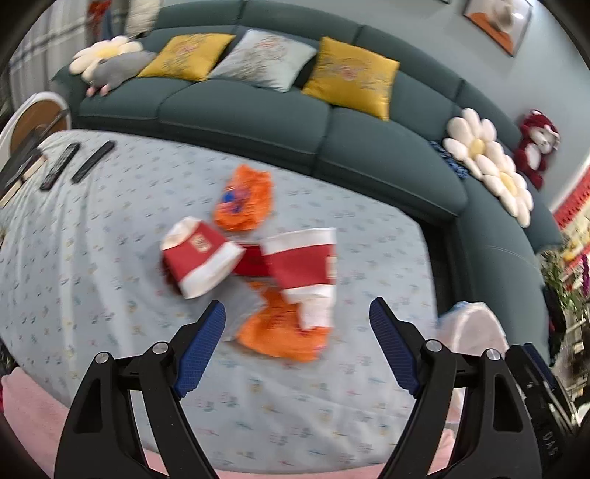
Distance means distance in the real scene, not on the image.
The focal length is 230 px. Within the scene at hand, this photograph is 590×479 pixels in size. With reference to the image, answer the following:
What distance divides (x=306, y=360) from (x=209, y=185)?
0.337m

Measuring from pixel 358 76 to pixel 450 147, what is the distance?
644 mm

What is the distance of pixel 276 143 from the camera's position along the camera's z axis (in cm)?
75.8

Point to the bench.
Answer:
(92, 258)

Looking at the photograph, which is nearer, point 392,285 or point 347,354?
point 347,354

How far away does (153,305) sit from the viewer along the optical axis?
0.247 m

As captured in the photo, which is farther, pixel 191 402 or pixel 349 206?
pixel 349 206

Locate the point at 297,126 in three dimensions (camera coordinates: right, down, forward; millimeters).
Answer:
(4, -406, 748)

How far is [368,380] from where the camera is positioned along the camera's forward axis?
256mm

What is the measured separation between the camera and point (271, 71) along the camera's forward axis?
0.810m

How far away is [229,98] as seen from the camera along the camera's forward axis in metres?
0.750

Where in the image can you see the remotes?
(92, 160)

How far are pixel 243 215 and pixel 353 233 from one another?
199mm

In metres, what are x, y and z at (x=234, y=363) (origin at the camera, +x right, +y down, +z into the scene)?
(-0.074, 0.149, 0.237)

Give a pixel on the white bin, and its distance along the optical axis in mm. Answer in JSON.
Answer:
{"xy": [472, 332], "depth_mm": 384}

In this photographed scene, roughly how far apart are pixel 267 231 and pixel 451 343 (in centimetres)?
36.7

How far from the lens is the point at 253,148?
78.0 cm

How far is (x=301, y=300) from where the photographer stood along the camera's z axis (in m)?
0.254

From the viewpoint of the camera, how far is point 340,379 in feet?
0.827

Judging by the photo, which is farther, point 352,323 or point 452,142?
point 452,142
